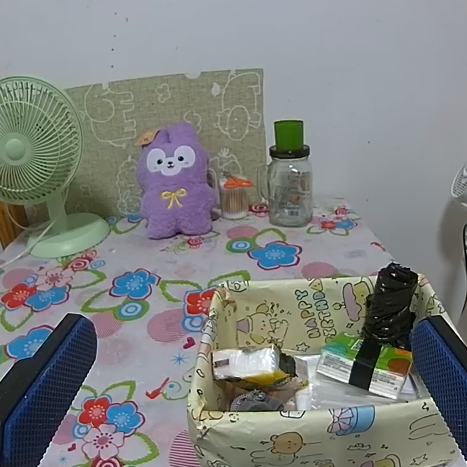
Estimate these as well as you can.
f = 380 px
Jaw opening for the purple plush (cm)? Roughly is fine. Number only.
12

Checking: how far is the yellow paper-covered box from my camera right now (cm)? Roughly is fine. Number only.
34

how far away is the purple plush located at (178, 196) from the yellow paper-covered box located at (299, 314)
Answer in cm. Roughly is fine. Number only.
38

